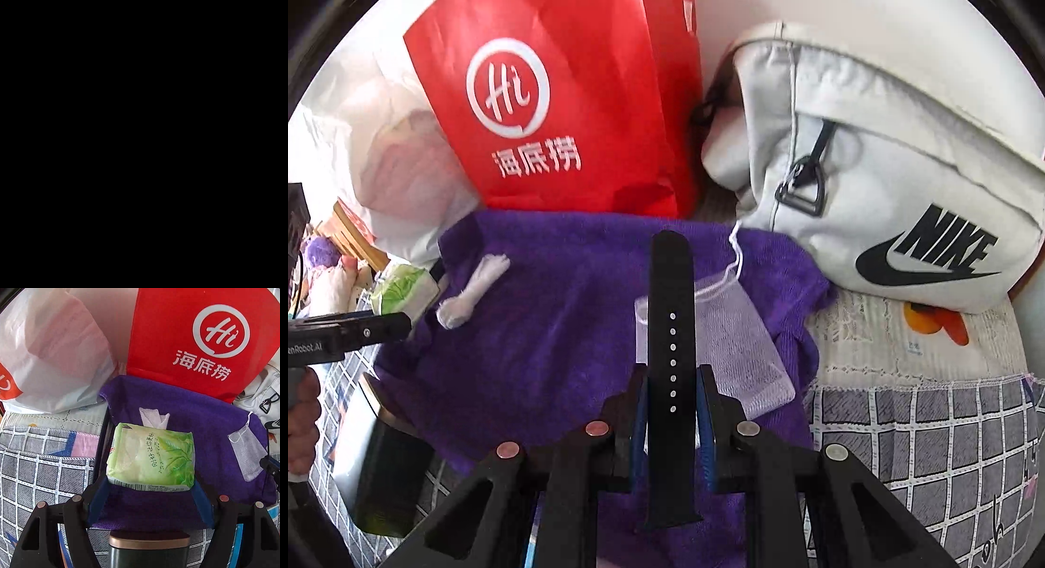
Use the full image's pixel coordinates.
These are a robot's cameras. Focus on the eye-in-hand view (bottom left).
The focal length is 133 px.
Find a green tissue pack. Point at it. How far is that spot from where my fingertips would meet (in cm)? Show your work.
Where the fingertips would meet: at (150, 472), depth ≈ 13.1 cm
Green tissue pack: at (152, 457), depth ≈ 10.1 cm
Forward = object depth − fingertip depth = 10.1 − 13.1 = -3.0 cm
Right of the fingertips ≈ 0.2 cm
Down from the fingertips ≈ -2.0 cm
Total distance = √(forward² + right² + down²) = √((-3.0)² + 0.2² + (-2.0)²) = 3.6 cm
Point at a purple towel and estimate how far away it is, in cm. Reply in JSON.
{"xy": [195, 408], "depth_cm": 22.7}
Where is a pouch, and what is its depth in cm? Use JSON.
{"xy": [246, 451], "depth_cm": 22.3}
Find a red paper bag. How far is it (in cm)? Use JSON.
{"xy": [206, 340], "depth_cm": 12.7}
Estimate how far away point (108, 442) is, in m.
0.168
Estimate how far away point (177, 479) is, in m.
0.097
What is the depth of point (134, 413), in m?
0.199
